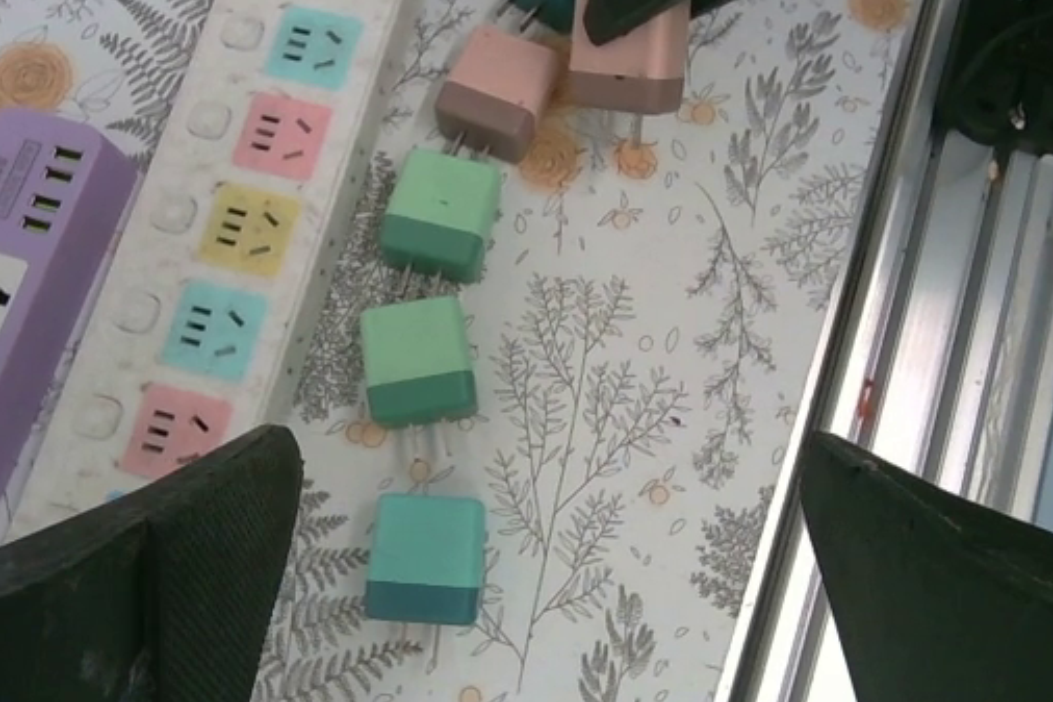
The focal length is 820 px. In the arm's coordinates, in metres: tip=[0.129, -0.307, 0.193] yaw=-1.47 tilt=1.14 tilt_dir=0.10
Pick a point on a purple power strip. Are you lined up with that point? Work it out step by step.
Purple power strip: pixel (3, 280)
Where the gripper would land if it went straight down: (545, 511)
Offset right in the image ≈ -0.212 m
Offset up in the image ≈ 0.084 m
Image right, in the arm's axes = (cos(yaw), sin(yaw)) = (cos(-1.47), sin(-1.47)) = (0.101, -0.995)
Image up, in the arm's axes = (-sin(yaw), cos(yaw)) = (0.995, 0.101)
Move = offset right * image right + offset up * image up = -0.212 * (0.101, -0.995) + 0.084 * (0.995, 0.101) = (0.062, 0.219) m
Goal = tip + move = (0.129, -0.307) + (0.062, 0.219) = (0.191, -0.088) m
Length of the move = sqrt(0.062^2 + 0.219^2) = 0.228 m
Lined up (within 0.02 m)? 0.228 >= 0.02, so no
